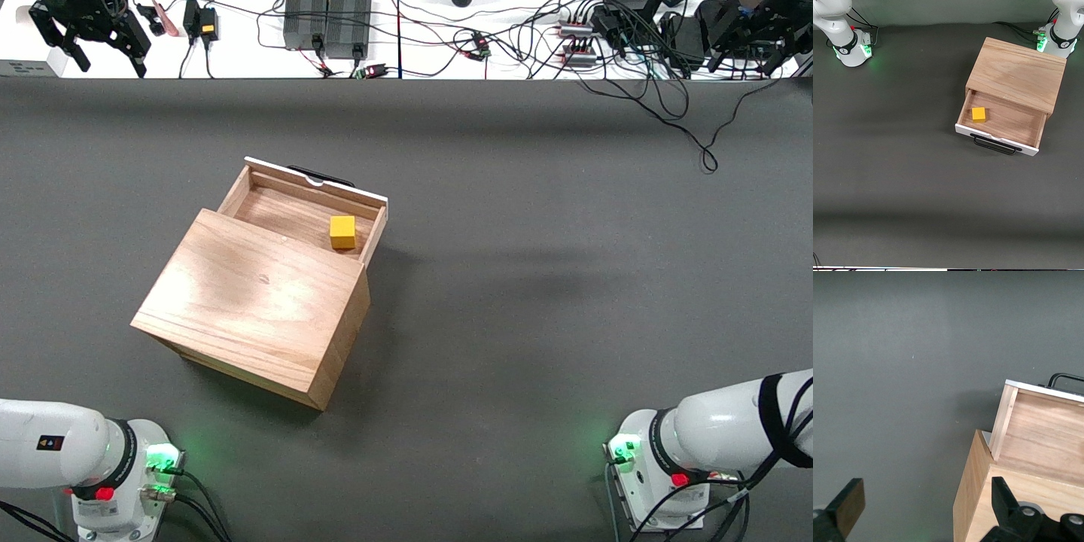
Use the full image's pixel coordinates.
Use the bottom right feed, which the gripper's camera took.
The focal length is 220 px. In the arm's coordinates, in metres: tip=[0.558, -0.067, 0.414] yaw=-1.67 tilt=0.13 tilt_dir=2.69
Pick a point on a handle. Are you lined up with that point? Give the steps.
Handle: pixel (1082, 380)
Going straight down, the gripper lands at: (945, 399)
Error right in the picture ~ 0.264 m
Error up in the picture ~ 0.057 m
Picture right, in the arm's axes = (cos(yaw), sin(yaw)) = (cos(-1.67), sin(-1.67)) = (-0.099, -0.995)
Picture up, in the arm's axes = (-sin(yaw), cos(yaw)) = (0.995, -0.099)
Move = error right * picture right + error up * picture up = 0.264 * (-0.099, -0.995) + 0.057 * (0.995, -0.099) = (0.031, -0.268) m
New position = tip + move = (0.558, -0.067) + (0.031, -0.268) = (0.589, -0.335) m
Length of the move = sqrt(0.031**2 + (-0.268)**2) = 0.270 m
Lined up (within 0.02 m)? 0.270 >= 0.02, so no
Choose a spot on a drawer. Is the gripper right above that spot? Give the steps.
Drawer: pixel (1053, 432)
Going straight down, the gripper lands at: (945, 399)
Error right in the picture ~ 0.229 m
Error up in the picture ~ -0.052 m
Picture right, in the arm's axes = (cos(yaw), sin(yaw)) = (cos(-1.67), sin(-1.67)) = (-0.099, -0.995)
Picture up, in the arm's axes = (-sin(yaw), cos(yaw)) = (0.995, -0.099)
Move = error right * picture right + error up * picture up = 0.229 * (-0.099, -0.995) + (-0.052) * (0.995, -0.099) = (-0.074, -0.223) m
New position = tip + move = (0.558, -0.067) + (-0.074, -0.223) = (0.484, -0.290) m
Length of the move = sqrt((-0.074)**2 + (-0.223)**2) = 0.235 m
Lined up (within 0.02 m)? 0.235 >= 0.02, so no
